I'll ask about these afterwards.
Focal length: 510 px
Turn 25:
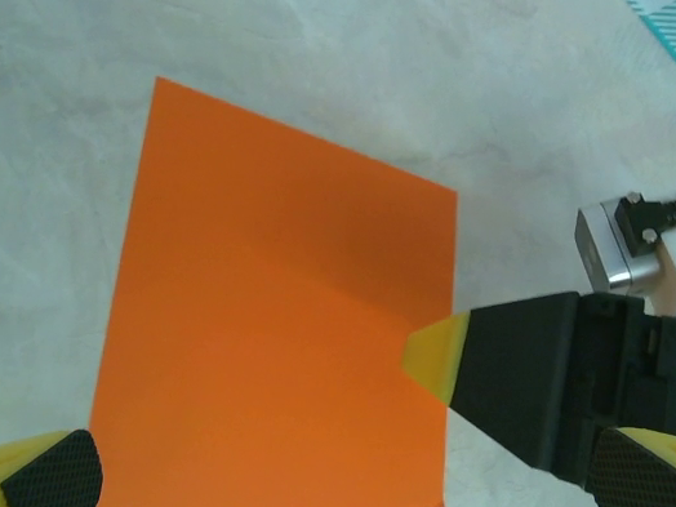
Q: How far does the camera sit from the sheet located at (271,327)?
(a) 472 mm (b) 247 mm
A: b
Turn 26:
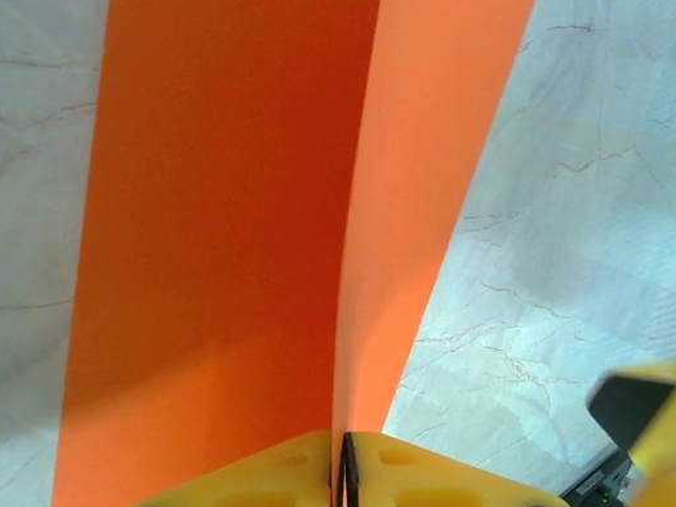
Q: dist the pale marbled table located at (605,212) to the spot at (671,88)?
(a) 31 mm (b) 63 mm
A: b
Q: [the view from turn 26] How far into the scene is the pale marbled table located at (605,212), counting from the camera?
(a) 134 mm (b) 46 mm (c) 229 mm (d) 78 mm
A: c
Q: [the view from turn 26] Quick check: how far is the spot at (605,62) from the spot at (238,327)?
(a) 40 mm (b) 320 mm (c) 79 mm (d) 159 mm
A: d
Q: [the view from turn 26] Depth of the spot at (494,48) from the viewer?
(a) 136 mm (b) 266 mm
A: a
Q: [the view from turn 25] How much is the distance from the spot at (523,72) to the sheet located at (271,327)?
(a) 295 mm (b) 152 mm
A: a
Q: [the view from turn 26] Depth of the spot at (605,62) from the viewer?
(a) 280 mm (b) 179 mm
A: b
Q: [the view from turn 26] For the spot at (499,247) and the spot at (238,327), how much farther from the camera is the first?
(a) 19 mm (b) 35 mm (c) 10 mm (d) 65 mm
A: d
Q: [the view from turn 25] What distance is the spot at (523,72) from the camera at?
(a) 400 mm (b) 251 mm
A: a
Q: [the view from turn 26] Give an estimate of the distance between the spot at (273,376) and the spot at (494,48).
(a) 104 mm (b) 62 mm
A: a
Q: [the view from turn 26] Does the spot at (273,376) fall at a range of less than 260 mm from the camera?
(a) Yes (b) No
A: a
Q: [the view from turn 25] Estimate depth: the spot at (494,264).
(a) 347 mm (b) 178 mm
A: a
